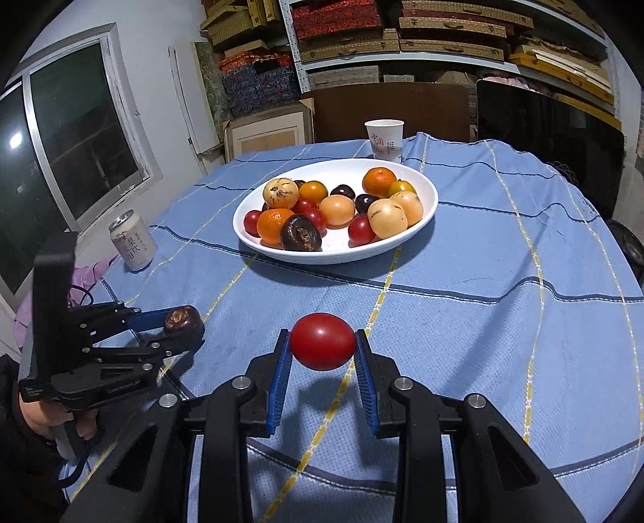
Prompt: Could you estimate how far the spot at pixel 518,395 is from the camera? In cm, please. Number only.
Response: 11.7

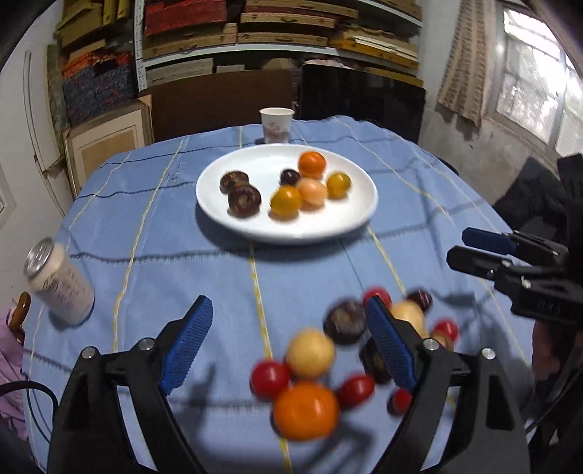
Prompt: Could you estimate how far the spot at pixel 367,407 is from the camera? In cm, please. Number only.
Response: 13.8

